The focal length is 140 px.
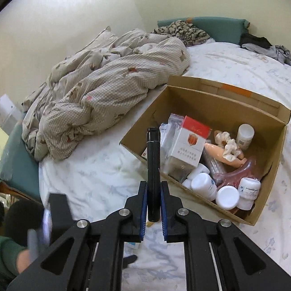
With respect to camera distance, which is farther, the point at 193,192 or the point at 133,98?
the point at 133,98

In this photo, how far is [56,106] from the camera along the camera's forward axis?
0.412 metres

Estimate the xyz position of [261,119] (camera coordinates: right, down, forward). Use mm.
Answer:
(211, -51, 183)

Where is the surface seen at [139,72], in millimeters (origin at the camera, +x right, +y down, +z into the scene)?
(-23, -240, 408)

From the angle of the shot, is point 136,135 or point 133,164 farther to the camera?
point 133,164

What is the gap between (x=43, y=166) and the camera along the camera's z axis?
51.9 cm

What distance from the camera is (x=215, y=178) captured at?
22.8 centimetres

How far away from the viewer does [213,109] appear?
0.269m

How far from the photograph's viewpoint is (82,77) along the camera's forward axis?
496 mm

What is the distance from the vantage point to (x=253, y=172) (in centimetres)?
19.9

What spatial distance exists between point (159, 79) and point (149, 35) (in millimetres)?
501

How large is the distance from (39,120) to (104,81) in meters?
0.479

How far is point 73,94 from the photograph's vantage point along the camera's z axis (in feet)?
1.381

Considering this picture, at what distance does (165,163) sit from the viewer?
0.266m

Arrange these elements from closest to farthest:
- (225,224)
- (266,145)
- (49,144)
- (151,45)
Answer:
(225,224)
(266,145)
(49,144)
(151,45)

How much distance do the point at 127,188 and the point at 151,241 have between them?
0.448ft

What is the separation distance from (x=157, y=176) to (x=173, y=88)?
0.854 feet

